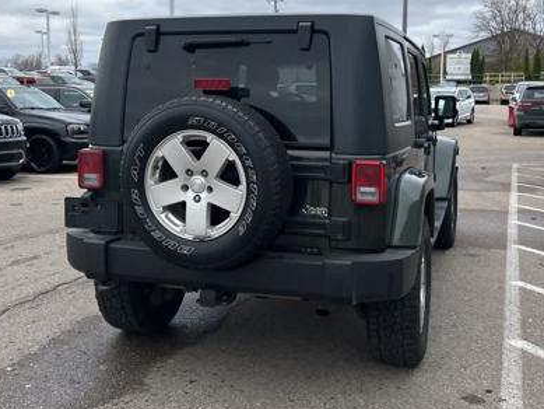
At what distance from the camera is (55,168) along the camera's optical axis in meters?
12.3

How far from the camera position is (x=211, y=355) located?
4006mm

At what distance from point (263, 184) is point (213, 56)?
32.4 inches

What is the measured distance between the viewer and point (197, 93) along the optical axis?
11.2 ft

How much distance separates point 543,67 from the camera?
207 feet

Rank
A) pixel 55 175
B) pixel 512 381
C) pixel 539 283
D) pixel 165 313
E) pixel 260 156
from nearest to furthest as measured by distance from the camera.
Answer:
pixel 260 156 < pixel 512 381 < pixel 165 313 < pixel 539 283 < pixel 55 175

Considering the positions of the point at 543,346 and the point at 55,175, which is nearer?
the point at 543,346

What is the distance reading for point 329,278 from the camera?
3210mm

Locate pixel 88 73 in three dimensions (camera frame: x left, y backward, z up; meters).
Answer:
(11.93, -43.95, 8.52)

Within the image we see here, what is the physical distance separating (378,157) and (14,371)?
7.42ft

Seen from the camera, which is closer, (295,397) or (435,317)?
(295,397)

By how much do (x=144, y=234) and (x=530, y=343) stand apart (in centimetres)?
244

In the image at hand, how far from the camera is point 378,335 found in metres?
3.63

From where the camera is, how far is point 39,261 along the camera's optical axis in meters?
6.01

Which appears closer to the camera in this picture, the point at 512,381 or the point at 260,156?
the point at 260,156

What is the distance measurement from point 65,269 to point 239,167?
3.15 metres

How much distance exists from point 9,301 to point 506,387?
3361 mm

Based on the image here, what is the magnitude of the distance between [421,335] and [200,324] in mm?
1483

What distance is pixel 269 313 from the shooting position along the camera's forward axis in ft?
15.5

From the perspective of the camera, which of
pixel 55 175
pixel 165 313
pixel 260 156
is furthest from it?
pixel 55 175

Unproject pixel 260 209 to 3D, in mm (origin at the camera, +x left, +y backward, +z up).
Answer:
(50, -3078, -20)

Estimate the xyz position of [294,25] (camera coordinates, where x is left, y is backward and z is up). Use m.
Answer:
(-0.11, -3.29, 0.88)

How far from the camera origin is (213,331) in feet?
14.4
